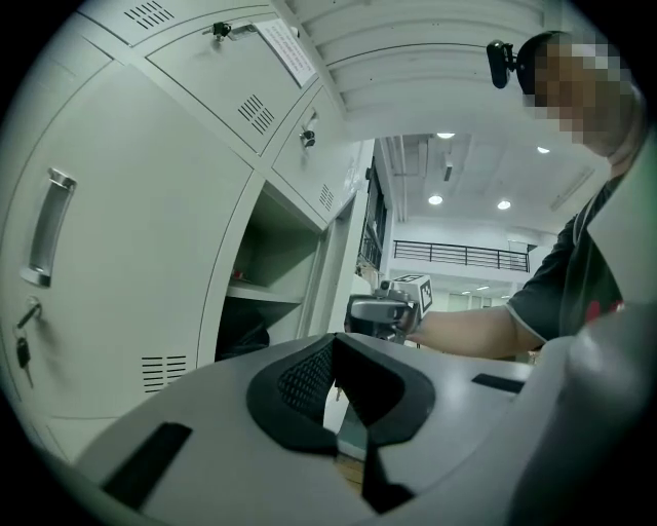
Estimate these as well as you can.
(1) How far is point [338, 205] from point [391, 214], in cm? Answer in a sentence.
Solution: The straight-line distance between point [338, 205] and point [391, 214] is 586.0 centimeters.
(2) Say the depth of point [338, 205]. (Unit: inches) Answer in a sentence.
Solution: The depth of point [338, 205] is 20.9 inches.
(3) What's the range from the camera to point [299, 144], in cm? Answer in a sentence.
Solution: From where the picture was taken, point [299, 144] is about 32.2 centimeters away.
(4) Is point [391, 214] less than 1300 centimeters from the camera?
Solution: yep
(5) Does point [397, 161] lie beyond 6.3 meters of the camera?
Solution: nope
